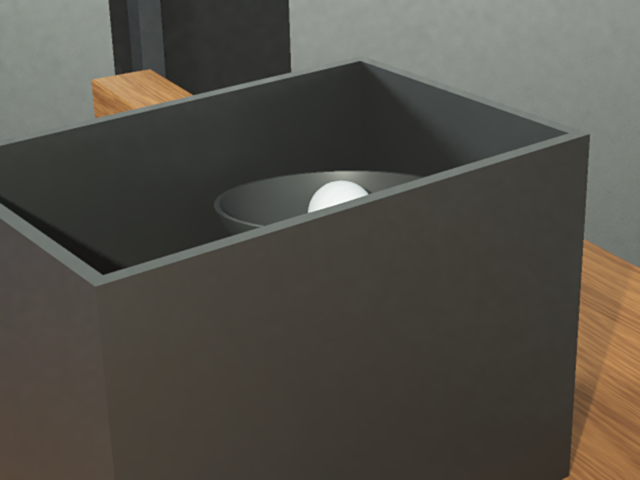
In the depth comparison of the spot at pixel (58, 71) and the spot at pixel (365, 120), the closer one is the spot at pixel (365, 120).
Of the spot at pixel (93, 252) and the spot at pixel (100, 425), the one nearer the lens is the spot at pixel (100, 425).
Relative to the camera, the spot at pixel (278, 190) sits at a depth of 83 cm.
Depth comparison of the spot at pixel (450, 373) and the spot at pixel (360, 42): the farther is the spot at pixel (360, 42).
